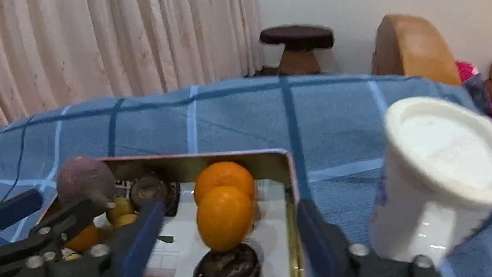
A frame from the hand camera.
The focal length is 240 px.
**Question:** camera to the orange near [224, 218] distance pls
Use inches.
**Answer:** 5.2 in

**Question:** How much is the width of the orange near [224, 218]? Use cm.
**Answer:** 3.3 cm

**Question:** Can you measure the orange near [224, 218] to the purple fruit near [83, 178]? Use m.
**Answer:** 0.112 m

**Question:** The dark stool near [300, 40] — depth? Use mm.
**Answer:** 1644 mm

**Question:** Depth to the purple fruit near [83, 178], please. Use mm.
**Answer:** 157 mm

